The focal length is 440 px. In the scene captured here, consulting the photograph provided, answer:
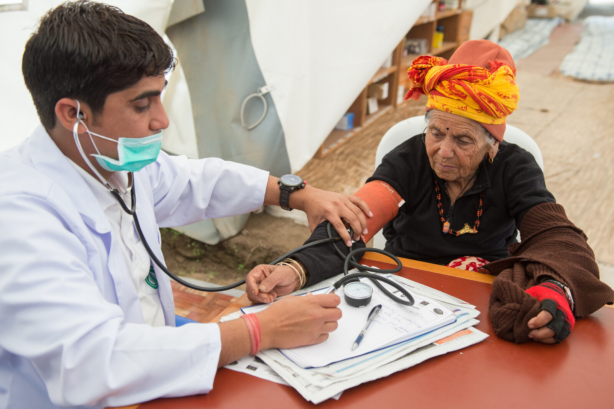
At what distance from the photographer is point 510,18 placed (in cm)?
760

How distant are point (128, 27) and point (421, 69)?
2.67 feet

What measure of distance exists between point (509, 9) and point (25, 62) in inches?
299

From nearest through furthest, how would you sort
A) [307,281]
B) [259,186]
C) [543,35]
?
1. [307,281]
2. [259,186]
3. [543,35]

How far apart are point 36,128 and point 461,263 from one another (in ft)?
3.93

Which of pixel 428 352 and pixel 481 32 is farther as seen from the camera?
pixel 481 32

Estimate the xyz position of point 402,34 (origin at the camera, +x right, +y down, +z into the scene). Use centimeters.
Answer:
(52, -92, 239)

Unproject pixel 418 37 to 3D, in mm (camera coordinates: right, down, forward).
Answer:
(1360, -2044, 5406)

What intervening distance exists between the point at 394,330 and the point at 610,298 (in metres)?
0.49

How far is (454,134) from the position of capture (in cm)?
127

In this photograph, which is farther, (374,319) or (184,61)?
(184,61)

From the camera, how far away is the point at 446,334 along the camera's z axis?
2.92ft

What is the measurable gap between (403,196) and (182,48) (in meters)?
1.57

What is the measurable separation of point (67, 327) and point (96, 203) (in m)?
0.31

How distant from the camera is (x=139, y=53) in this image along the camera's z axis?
0.85 meters

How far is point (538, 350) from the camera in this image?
0.88 metres

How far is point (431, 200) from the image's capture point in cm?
143

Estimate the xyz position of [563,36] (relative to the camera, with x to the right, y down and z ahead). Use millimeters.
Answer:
(4892, -3213, 8422)

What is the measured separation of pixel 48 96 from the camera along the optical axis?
33.1 inches

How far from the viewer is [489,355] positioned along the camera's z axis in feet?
2.81

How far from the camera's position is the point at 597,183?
3357 millimetres

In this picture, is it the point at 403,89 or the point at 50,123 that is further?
the point at 403,89

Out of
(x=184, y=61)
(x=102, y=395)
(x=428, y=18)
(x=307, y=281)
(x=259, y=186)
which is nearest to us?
(x=102, y=395)
